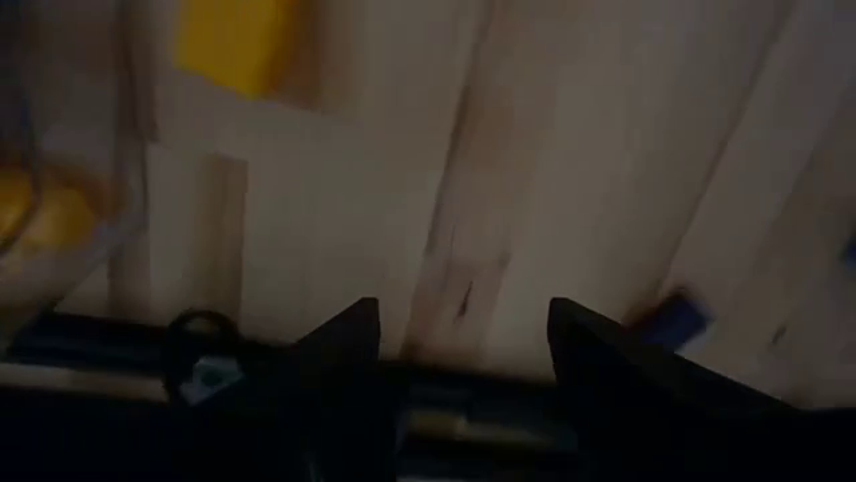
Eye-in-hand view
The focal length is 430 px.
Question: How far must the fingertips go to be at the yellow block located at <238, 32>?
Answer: 13.9 centimeters

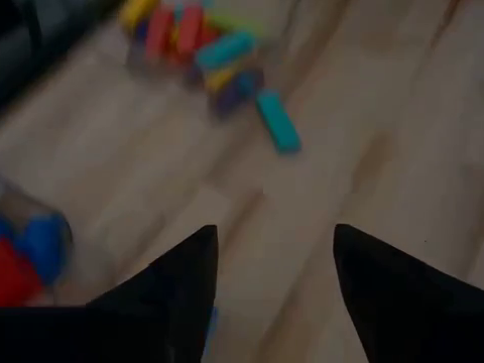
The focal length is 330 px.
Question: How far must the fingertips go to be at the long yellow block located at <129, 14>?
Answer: 42.2 centimeters

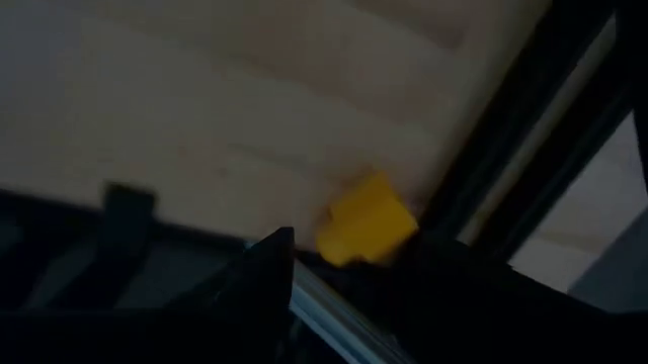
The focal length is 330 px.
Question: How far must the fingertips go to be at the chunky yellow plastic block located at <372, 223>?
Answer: 8.2 centimeters

